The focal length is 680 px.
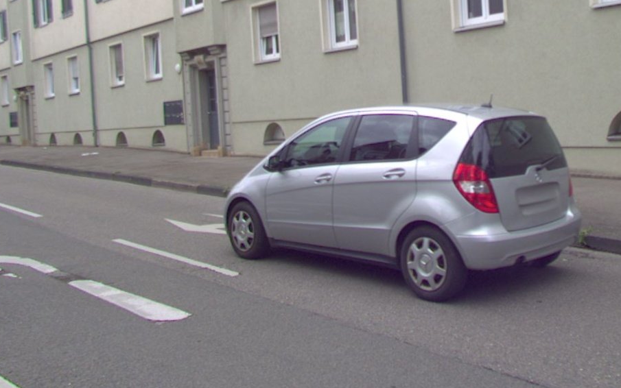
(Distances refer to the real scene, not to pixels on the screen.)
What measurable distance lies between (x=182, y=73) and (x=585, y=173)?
56.4ft

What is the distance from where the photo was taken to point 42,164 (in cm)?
2099

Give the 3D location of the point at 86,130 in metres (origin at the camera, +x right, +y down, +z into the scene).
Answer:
(-8.32, -2.38, 26.89)

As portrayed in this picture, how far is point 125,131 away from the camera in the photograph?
24119 millimetres

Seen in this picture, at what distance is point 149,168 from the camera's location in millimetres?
17383

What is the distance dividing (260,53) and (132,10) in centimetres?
720

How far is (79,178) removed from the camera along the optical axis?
1794 centimetres

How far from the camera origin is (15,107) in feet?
110

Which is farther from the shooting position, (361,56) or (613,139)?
(361,56)

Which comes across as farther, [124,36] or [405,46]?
[124,36]

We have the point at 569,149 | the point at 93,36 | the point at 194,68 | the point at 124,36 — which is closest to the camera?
the point at 569,149

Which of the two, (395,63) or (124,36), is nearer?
(395,63)

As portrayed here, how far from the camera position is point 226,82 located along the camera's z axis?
735 inches

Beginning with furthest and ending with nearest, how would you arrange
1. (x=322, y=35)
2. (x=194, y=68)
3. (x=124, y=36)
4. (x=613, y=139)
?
(x=124, y=36) → (x=194, y=68) → (x=322, y=35) → (x=613, y=139)

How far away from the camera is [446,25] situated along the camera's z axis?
12207mm

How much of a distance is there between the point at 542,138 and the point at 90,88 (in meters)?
23.8

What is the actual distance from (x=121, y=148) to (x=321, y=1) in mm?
11920

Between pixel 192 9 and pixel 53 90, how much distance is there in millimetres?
12407

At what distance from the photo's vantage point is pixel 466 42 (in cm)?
1193

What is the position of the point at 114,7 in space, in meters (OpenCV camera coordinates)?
(-6.58, -6.16, 23.66)

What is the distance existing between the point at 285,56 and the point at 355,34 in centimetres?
244

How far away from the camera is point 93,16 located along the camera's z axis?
25189 mm

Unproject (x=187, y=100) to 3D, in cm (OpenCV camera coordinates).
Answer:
(-357, -270, 2056)
